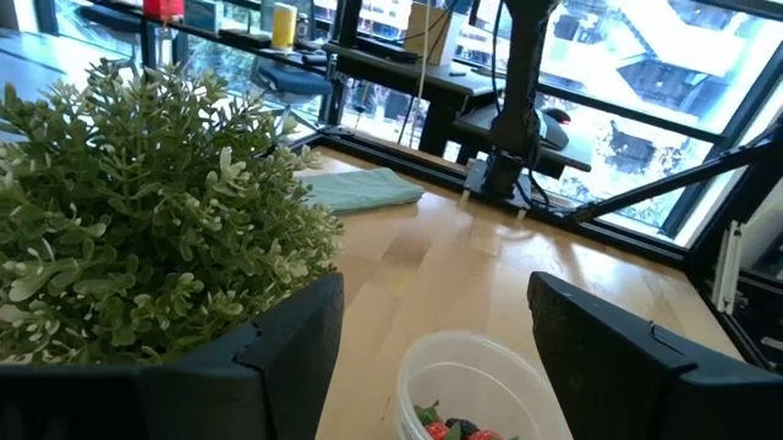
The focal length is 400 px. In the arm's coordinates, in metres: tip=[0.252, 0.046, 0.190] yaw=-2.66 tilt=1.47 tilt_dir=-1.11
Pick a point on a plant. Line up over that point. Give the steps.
Plant: at (164, 232)
Going straight down, the gripper lands: below the image
Offset right in the image: about -0.104 m
Offset up in the image: about 0.063 m
Image right, in the arm's axes = (cos(yaw), sin(yaw)) = (cos(-2.66), sin(-2.66)) = (-0.886, -0.463)
Image up, in the arm's axes = (-sin(yaw), cos(yaw)) = (0.463, -0.886)
Move = offset right * image right + offset up * image up = -0.104 * (-0.886, -0.463) + 0.063 * (0.463, -0.886) = (0.121, -0.008) m
Goal = tip + move = (0.252, 0.046) + (0.121, -0.008) = (0.373, 0.038) m
Distance to move = sqrt(0.121^2 + (-0.008)^2) = 0.121 m
Lined up to begin with (within 0.02 m)? 0.121 >= 0.02, so no
